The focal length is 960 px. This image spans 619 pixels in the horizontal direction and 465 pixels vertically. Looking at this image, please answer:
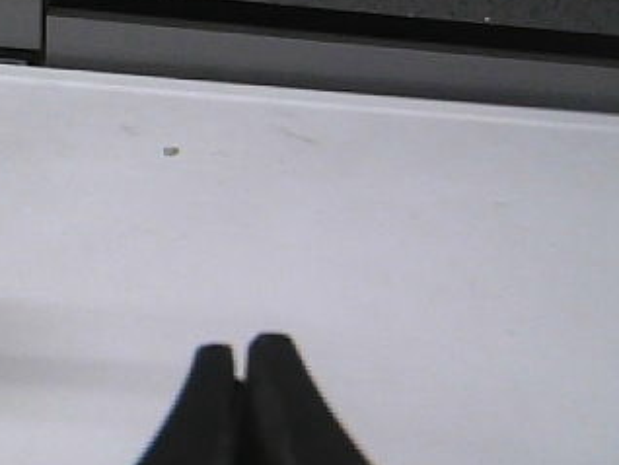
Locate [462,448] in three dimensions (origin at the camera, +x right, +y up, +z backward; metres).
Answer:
(0.054, -0.076, -0.355)

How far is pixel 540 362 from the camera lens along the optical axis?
0.402 metres

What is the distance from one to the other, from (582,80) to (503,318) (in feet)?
0.808

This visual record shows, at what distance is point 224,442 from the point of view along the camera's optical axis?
90 mm

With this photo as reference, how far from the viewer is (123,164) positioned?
1.583 ft

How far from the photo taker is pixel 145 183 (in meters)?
0.472

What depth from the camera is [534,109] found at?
0.602 meters

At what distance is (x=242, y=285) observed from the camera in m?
0.415

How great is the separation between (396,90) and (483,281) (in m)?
0.195

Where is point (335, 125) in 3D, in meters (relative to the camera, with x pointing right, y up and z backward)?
(0.015, 0.061, -0.549)

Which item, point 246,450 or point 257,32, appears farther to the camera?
point 257,32

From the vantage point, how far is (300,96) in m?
0.573

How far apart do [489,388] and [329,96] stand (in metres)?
0.248

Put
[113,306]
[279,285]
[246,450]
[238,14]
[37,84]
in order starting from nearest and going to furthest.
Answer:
[246,450] → [113,306] → [279,285] → [37,84] → [238,14]

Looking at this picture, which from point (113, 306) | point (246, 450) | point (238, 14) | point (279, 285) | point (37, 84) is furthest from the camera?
point (238, 14)

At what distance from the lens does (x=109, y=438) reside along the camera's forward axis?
334 mm

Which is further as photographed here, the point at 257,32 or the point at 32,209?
the point at 257,32

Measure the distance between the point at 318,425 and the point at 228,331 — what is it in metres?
0.298

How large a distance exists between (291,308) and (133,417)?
0.090 meters

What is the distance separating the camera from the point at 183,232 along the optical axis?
0.442 m

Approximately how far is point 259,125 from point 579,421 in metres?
0.243

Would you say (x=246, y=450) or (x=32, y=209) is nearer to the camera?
(x=246, y=450)

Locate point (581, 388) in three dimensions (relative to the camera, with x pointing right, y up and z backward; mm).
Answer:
(105, -60, -392)
